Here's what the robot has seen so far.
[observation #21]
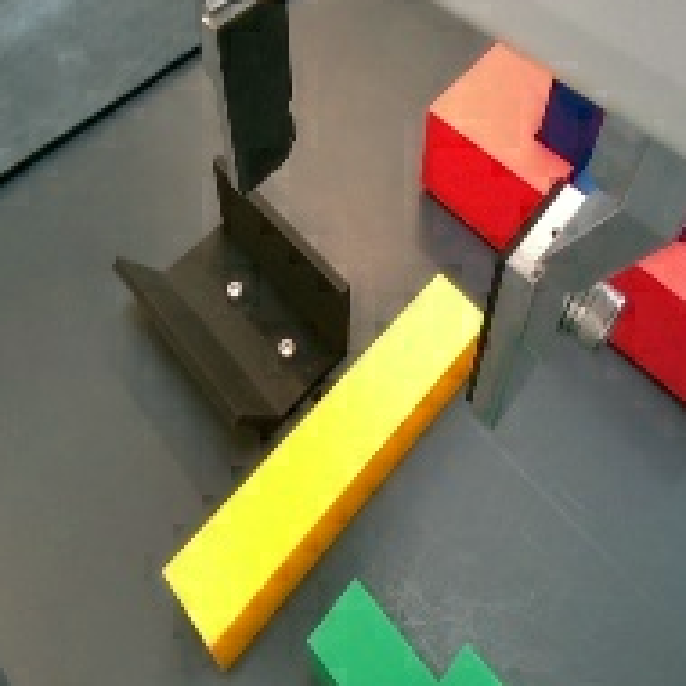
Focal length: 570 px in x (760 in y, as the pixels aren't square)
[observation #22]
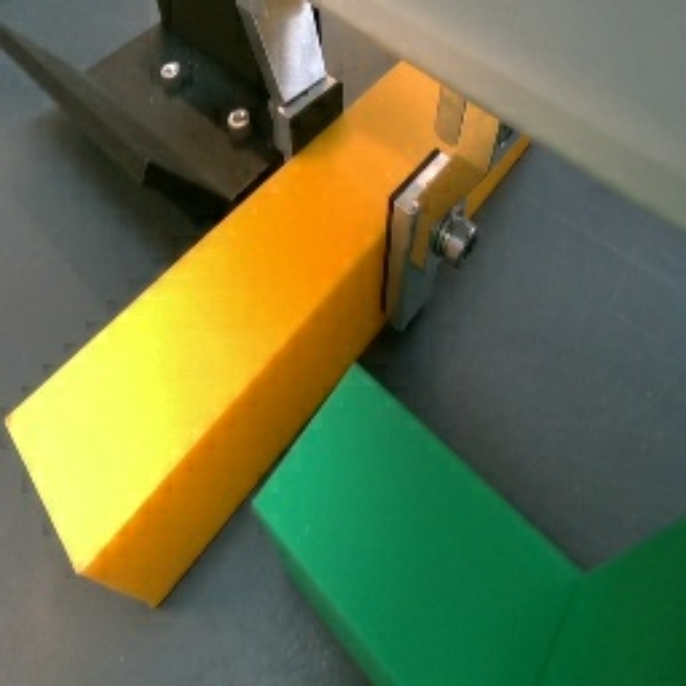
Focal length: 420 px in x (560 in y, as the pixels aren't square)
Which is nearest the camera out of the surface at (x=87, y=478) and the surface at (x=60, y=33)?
The surface at (x=87, y=478).
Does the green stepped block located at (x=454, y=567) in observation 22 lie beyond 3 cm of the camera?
Yes.
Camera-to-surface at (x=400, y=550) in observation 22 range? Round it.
Approx. 7 cm.
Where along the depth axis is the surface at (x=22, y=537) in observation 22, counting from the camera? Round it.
Approx. 12 cm.
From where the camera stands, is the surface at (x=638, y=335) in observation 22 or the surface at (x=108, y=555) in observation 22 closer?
The surface at (x=108, y=555) in observation 22.
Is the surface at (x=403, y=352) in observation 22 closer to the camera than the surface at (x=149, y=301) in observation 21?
Yes.
